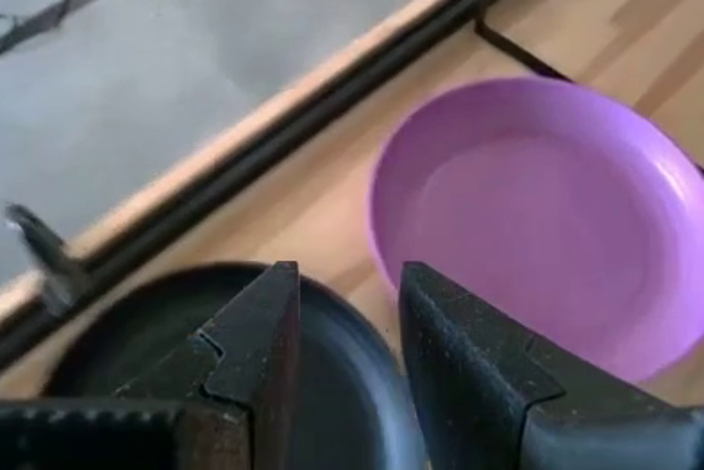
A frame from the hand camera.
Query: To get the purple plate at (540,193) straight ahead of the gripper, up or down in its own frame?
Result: down
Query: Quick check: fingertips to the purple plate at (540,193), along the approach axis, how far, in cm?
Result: 24.1
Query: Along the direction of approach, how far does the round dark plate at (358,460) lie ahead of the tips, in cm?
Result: 12.7
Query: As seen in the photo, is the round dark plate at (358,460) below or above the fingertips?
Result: below
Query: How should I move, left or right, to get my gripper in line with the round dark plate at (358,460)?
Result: right
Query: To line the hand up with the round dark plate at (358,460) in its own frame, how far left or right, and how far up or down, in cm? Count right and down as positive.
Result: +1.6, +17.0
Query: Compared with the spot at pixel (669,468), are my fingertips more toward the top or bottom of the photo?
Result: top
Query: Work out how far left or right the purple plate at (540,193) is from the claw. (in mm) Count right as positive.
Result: +136
